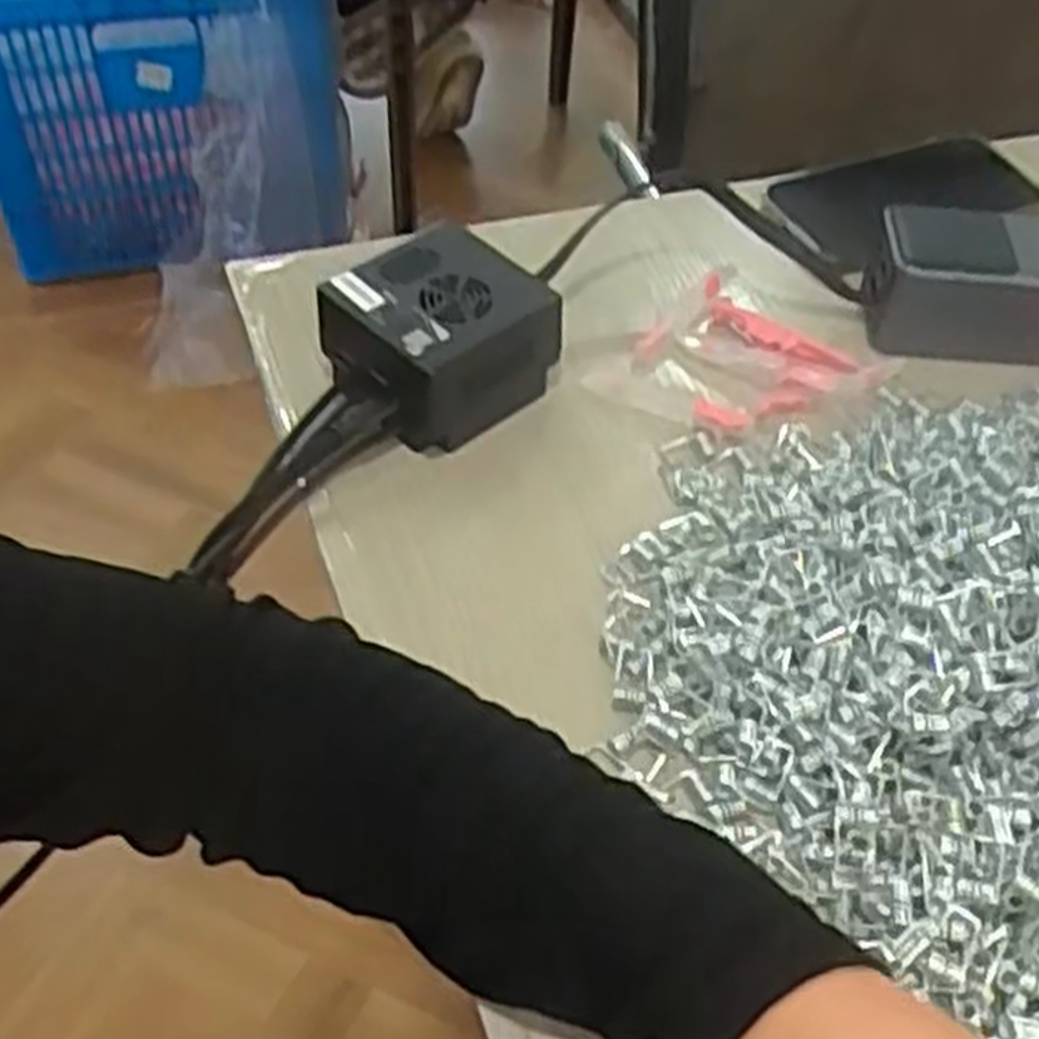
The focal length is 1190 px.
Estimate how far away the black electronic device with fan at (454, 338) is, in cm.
51.2
